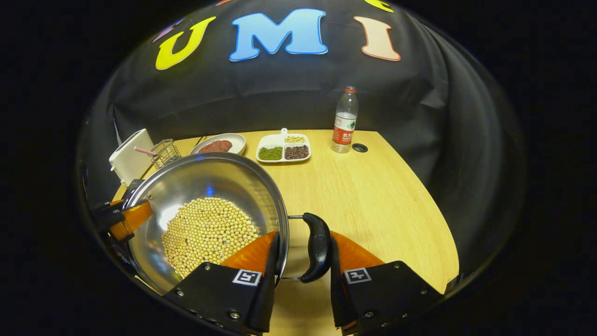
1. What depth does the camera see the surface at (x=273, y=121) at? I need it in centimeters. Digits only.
53.9
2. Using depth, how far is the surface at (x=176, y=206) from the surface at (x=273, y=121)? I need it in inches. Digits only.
18.5
